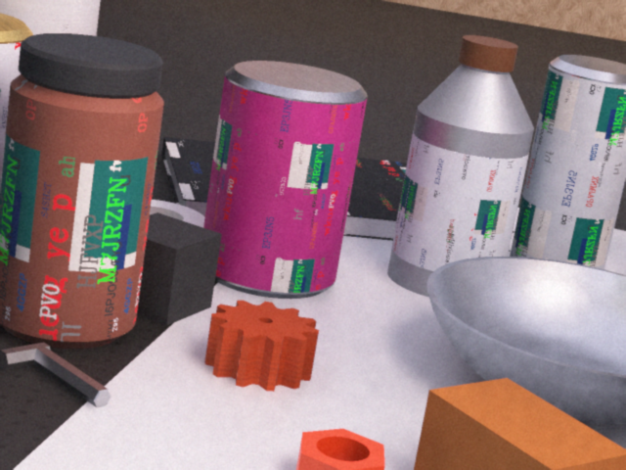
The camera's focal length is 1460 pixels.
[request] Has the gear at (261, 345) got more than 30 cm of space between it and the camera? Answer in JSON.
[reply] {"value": true}
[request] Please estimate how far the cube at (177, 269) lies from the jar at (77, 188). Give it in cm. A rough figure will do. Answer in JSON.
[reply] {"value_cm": 8}
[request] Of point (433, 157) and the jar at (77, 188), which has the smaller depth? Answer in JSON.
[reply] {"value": "jar at (77, 188)"}
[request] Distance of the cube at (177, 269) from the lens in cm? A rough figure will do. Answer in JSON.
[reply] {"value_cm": 69}
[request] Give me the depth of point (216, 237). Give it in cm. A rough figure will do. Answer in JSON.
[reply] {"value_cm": 71}
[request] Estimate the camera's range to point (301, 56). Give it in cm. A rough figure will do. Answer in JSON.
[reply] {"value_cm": 141}
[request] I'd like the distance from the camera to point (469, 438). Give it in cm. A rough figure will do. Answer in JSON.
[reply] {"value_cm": 55}
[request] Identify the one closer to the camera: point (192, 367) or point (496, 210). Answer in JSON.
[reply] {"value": "point (192, 367)"}
